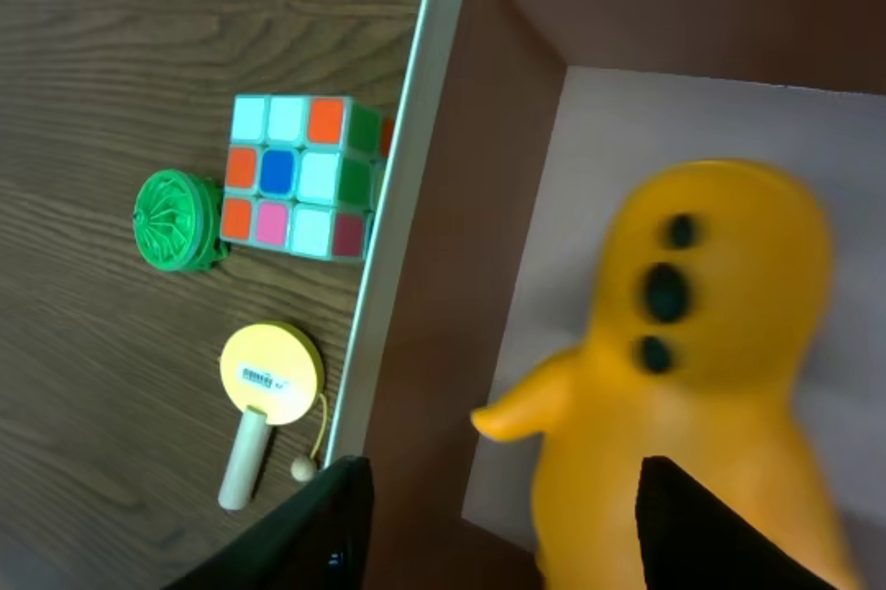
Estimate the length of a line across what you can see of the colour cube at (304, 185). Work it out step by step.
Actual span ≈ 5.5 cm
Opposite edges: (296, 254), (316, 96)
Span in the image = √((316 - 296)² + (254 - 96)²) = 159 px
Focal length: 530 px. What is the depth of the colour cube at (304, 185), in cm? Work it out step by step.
Depth = focal length · actual span / span in the image = 530 · 5.5 / 159 = 18.3 cm
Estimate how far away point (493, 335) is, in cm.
20.6
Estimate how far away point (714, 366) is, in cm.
12.9
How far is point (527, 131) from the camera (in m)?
0.186
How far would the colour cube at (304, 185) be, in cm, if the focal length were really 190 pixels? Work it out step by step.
Depth = focal length · actual span / span in the image = 190 · 5.5 / 159 = 6.6 cm
